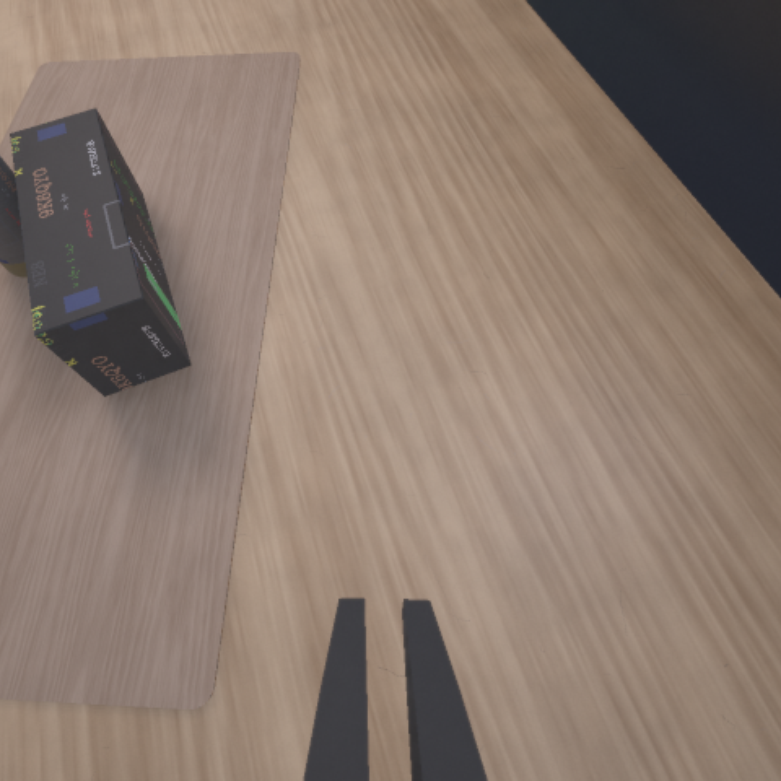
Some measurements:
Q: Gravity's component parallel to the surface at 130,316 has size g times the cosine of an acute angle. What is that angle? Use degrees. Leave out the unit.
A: 0
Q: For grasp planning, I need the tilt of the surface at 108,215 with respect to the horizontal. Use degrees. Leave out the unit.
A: 0
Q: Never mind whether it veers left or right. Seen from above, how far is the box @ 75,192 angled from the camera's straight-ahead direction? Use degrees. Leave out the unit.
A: 24
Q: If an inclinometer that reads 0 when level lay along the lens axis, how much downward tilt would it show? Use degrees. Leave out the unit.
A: 64
